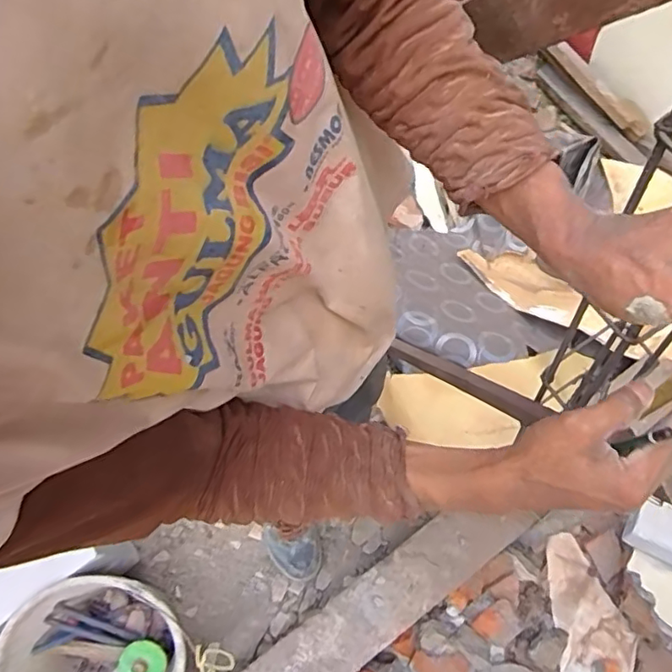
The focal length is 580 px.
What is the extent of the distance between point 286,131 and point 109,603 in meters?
1.172

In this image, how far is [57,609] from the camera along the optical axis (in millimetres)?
1135

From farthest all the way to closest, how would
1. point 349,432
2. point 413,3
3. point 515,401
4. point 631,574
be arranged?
point 631,574 > point 515,401 > point 349,432 > point 413,3

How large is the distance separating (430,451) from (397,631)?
83.7 centimetres

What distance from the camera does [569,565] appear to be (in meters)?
1.256

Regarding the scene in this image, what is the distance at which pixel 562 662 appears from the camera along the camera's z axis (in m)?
1.159

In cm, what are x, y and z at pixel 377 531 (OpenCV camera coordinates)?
(10.0, 44.5, 132.1)

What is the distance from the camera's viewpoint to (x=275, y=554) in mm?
1293

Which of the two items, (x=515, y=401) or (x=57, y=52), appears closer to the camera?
(x=57, y=52)

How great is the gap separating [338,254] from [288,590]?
107.0cm

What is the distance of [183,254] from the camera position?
28.4 cm

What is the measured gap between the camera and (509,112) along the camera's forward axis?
13.64 inches

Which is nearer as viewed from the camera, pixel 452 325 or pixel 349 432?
pixel 349 432

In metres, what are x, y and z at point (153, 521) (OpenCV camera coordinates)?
(-0.111, 0.115, 0.380)

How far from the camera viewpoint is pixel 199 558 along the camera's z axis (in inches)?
51.64

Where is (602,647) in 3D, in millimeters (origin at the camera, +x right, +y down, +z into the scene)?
(566, 662, 1166)

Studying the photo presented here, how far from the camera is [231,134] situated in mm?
286

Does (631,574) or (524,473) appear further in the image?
(631,574)

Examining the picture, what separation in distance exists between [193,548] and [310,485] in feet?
3.361

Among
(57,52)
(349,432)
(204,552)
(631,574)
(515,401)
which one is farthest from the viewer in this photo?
(204,552)

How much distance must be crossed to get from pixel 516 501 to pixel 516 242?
1255 mm

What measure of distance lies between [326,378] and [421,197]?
48.43 inches

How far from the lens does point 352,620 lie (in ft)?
3.674
